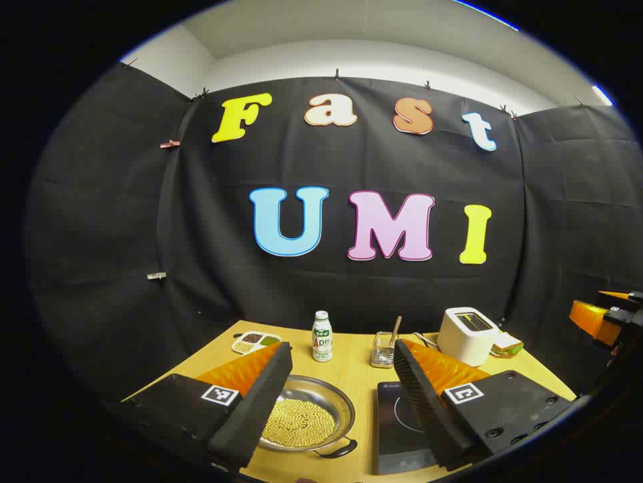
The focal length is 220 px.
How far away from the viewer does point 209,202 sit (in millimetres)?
897

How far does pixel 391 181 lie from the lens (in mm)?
829

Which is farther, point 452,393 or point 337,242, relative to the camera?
point 337,242

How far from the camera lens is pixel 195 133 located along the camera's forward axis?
0.900 meters

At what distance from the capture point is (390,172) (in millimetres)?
827

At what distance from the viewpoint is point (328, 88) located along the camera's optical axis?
838mm

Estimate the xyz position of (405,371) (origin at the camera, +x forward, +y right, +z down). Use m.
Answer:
(0.103, 0.050, 0.092)

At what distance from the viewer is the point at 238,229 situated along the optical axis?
35.13 inches

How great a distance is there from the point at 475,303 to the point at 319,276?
755 millimetres

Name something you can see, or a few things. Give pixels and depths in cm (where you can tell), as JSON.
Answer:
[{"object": "sandwich", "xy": [506, 347], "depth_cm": 40.6}, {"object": "pot", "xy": [307, 415]}, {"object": "bottle", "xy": [322, 335], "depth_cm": 58.1}, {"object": "white toaster", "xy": [467, 335], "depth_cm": 42.1}, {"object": "small divided dish", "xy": [256, 341], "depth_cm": 68.0}, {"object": "wooden table", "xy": [351, 376], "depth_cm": 51.2}]

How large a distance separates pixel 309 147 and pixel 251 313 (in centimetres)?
87.3

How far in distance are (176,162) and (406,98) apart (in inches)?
49.95

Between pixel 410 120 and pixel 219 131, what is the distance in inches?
37.58

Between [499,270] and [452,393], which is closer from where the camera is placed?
[452,393]

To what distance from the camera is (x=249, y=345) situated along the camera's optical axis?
0.649 metres

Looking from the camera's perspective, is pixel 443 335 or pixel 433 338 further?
pixel 433 338

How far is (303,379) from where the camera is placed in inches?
17.34

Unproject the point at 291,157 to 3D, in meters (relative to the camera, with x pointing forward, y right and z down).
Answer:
(0.866, -0.136, -0.416)
